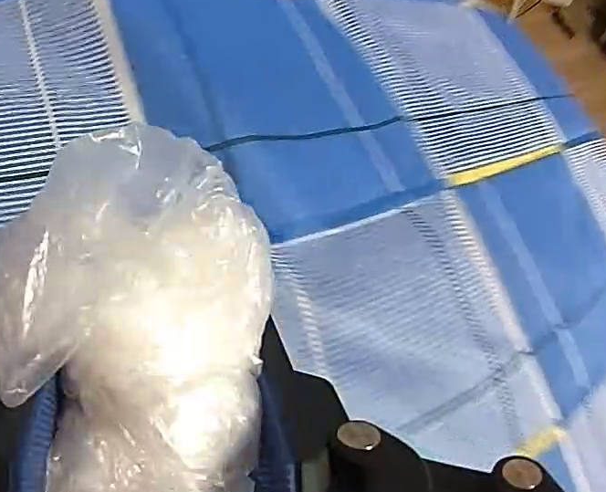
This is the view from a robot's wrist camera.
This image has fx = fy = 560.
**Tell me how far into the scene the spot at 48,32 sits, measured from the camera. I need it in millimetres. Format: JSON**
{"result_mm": 245}

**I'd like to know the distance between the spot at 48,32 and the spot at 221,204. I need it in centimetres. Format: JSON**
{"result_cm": 19.7}

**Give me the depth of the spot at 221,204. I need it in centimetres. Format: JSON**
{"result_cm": 11.3}

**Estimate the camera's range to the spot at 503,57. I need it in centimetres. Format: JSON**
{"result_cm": 45.4}

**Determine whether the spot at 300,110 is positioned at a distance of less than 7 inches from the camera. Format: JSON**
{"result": false}

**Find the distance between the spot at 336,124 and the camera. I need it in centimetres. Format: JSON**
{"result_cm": 31.0}

